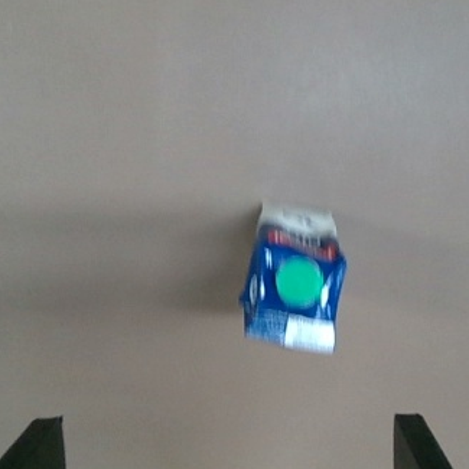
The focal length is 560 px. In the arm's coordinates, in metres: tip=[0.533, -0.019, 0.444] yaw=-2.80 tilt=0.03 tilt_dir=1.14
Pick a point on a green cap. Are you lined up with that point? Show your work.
Green cap: pixel (299, 277)
Where the gripper would land: (256, 247)
Offset right in the image ≈ 0.033 m
Offset up in the image ≈ -0.019 m
Image right, in the arm's axes = (cos(yaw), sin(yaw)) = (cos(-2.80), sin(-2.80)) = (-0.942, -0.335)
Image up, in the arm's axes = (-sin(yaw), cos(yaw)) = (0.335, -0.942)
Move = offset right × image right + offset up × image up = 0.033 × (-0.942, -0.335) + (-0.019) × (0.335, -0.942) = (-0.037, 0.007) m
Goal = tip + move = (0.533, -0.019) + (-0.037, 0.007) = (0.496, -0.012) m
Length of the move = √((-0.037)² + 0.007²) = 0.038 m
Lined up (within 0.02 m)? 0.038 ≥ 0.02, so no
